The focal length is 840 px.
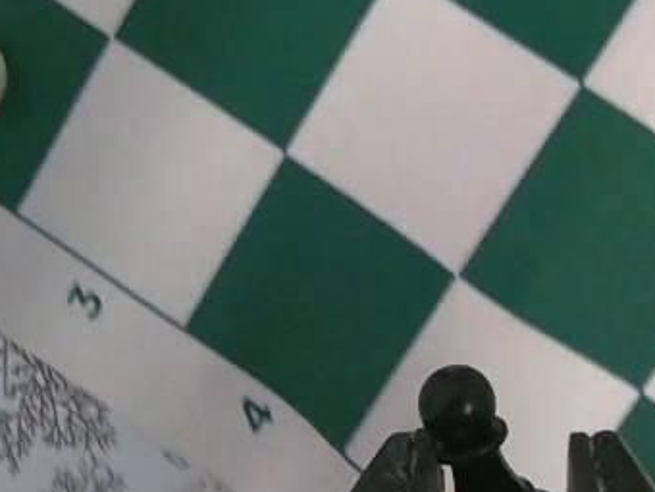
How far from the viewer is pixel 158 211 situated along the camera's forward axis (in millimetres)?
156

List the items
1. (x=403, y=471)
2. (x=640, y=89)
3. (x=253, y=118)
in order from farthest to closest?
(x=253, y=118) → (x=640, y=89) → (x=403, y=471)

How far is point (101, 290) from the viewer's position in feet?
0.529

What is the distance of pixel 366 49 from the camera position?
5.50 inches

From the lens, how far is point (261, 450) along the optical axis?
157 mm

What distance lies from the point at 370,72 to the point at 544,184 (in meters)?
0.035

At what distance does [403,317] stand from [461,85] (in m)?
0.040

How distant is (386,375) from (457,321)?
16 millimetres

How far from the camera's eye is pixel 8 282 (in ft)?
0.546

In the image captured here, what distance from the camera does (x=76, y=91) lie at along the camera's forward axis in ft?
0.514

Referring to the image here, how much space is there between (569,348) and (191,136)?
7.5cm

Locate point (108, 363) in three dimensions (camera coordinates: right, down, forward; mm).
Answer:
(-38, 21, 163)

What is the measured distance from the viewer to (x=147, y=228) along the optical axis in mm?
157

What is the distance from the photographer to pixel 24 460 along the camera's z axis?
0.568ft

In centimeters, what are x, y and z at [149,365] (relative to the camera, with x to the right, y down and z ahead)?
(-3.1, 2.1, 16.1)

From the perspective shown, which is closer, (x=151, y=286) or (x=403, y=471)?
(x=403, y=471)

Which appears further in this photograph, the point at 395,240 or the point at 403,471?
the point at 395,240

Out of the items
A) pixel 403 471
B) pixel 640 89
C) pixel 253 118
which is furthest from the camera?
pixel 253 118

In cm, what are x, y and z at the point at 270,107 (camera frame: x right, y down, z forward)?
(-0.9, -2.4, 14.6)

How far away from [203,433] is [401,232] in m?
0.053

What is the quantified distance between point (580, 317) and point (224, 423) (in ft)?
0.220

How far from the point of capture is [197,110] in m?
0.151

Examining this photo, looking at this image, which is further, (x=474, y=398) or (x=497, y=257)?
(x=497, y=257)
